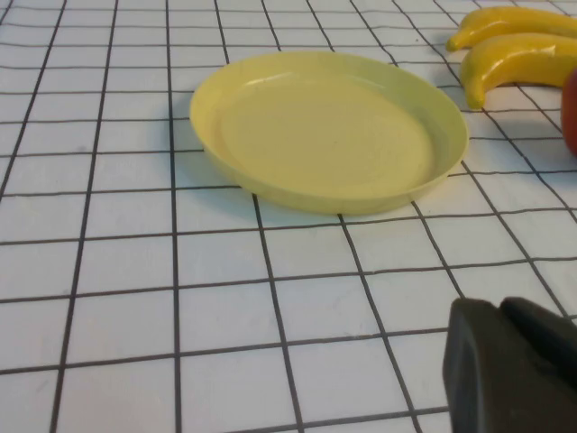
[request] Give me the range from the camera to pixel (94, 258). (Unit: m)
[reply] 0.280 m.
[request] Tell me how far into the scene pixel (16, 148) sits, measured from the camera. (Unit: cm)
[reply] 34.7 cm.
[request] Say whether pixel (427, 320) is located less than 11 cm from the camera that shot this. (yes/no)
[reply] No.
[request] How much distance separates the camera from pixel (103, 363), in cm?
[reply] 23.5 cm.
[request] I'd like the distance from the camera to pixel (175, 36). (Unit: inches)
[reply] 19.2 in.
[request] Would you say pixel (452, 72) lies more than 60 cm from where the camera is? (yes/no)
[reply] No.
